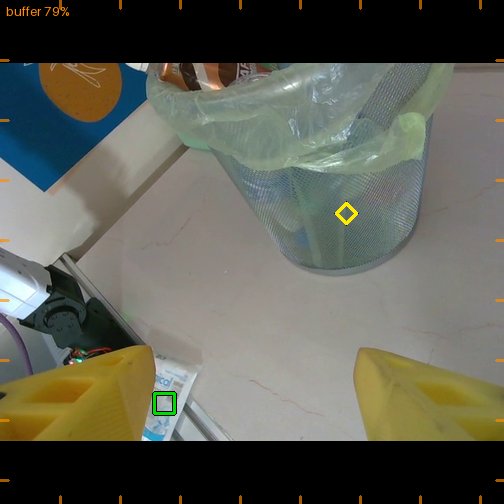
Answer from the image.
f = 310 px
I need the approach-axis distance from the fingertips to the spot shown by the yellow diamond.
8.6 in.
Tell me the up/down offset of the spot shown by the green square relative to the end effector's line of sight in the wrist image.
Down: 11.2 in.
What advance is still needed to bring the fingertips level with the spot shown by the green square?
7.9 in.
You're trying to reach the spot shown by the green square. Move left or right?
Left.
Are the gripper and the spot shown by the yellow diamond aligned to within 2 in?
Nope.
